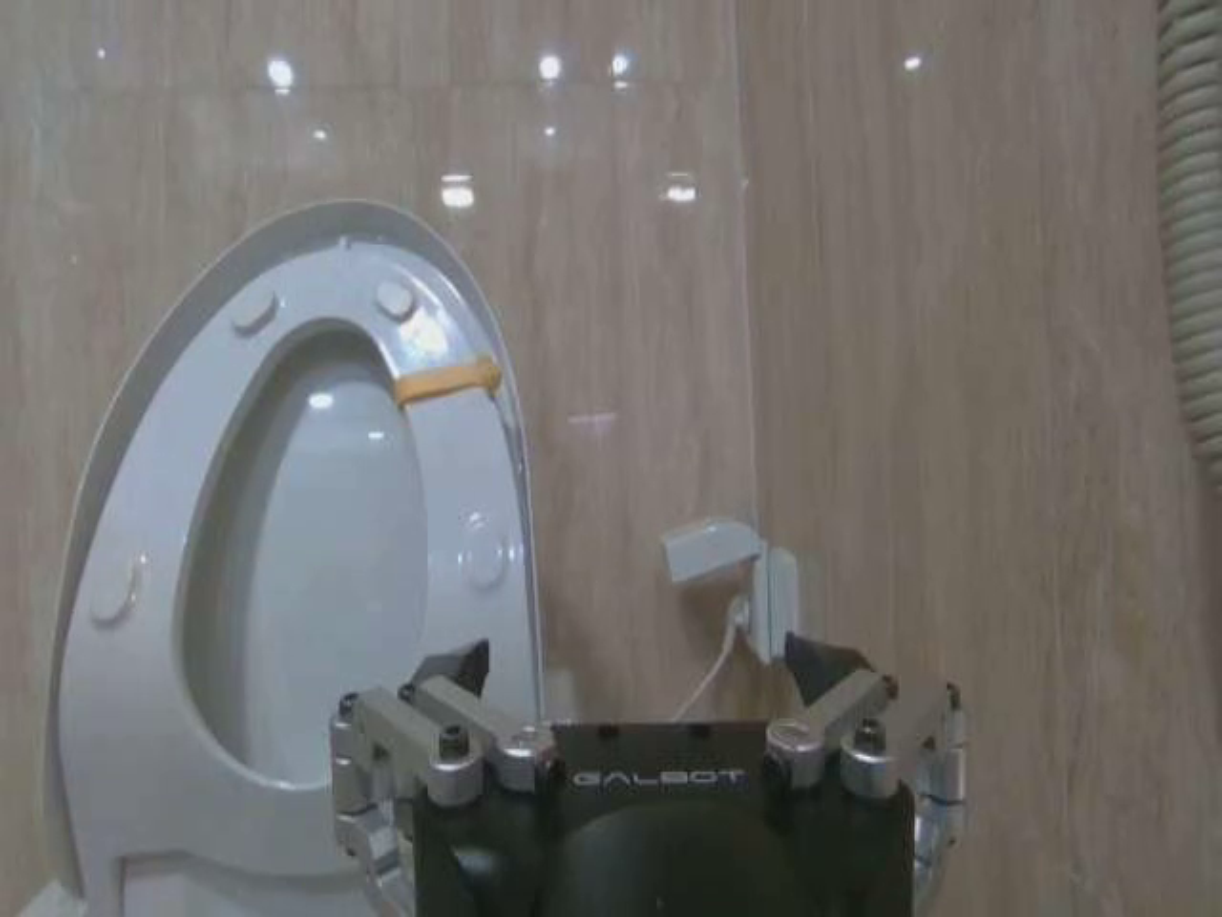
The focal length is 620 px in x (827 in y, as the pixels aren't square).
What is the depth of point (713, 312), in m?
0.888
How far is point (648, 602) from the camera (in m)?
0.853
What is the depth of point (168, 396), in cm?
55.3
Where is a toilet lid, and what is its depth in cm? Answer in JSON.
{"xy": [302, 514], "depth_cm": 57.9}
